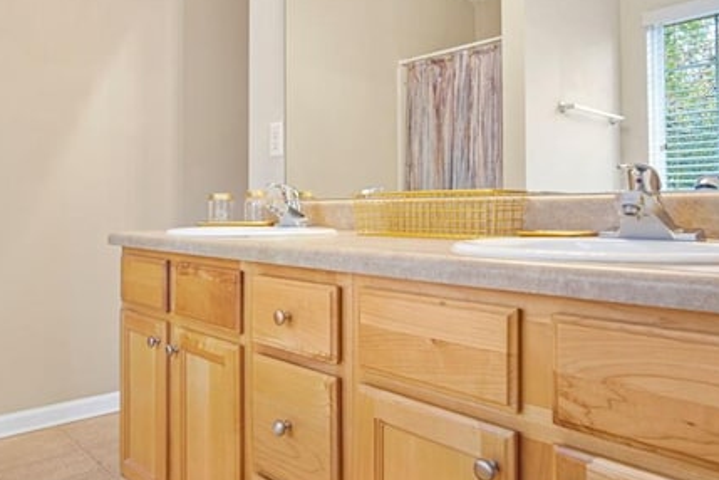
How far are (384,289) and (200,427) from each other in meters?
0.69

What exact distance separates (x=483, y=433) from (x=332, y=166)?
51.3 inches

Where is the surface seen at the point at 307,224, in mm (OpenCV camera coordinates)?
(-174, -54, 1959)

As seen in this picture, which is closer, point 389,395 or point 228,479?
point 389,395

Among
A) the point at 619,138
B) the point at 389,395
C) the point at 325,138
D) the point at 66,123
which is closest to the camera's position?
the point at 389,395

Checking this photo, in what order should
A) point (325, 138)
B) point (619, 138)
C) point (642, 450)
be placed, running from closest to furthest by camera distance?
point (642, 450) → point (619, 138) → point (325, 138)

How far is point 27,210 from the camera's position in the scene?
7.81 ft

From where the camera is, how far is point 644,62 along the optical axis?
1257 millimetres

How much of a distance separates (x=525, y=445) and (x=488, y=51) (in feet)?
3.48

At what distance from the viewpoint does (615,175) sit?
1.29 m

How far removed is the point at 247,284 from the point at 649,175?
2.65ft

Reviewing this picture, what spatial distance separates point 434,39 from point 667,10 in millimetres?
616

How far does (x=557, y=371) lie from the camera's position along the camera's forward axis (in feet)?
2.54

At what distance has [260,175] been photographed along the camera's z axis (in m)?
2.27

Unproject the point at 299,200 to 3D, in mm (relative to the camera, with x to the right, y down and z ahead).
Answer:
(-209, -135, 2023)

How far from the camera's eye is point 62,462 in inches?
84.0

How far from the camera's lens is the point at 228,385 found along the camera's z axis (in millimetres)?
1310

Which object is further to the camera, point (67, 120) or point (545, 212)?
point (67, 120)

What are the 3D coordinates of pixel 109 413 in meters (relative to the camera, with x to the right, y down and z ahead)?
(-1.13, 0.78, 2.66)

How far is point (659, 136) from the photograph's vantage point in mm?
1244

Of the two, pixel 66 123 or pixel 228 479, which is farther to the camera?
pixel 66 123

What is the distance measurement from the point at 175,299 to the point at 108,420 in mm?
1408

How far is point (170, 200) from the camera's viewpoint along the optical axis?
113 inches
